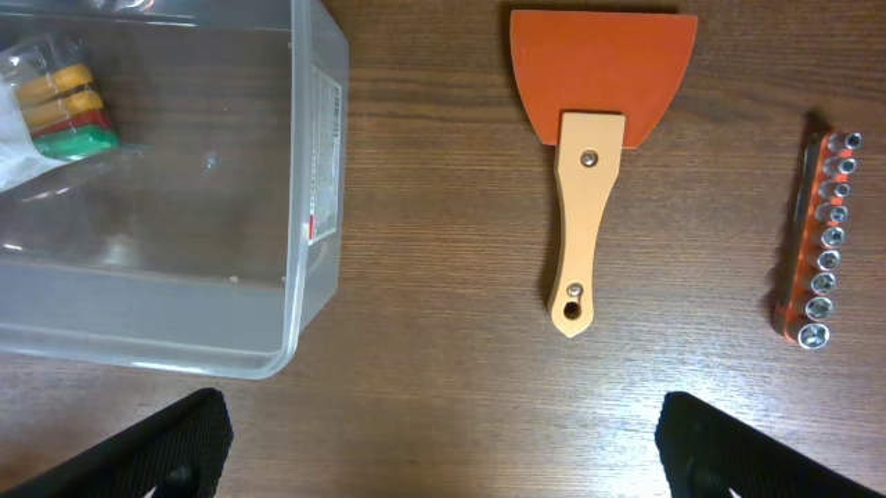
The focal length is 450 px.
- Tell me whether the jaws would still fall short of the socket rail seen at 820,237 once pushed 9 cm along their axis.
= yep
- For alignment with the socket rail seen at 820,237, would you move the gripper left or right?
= right
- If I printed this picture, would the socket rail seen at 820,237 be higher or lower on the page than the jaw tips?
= higher
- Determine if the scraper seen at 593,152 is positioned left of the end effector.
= nope
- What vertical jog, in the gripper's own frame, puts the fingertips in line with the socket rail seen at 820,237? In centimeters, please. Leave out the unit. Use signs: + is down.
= 2.6
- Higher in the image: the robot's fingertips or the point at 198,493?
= the robot's fingertips
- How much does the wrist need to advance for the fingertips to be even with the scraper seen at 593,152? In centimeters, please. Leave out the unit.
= 18.0
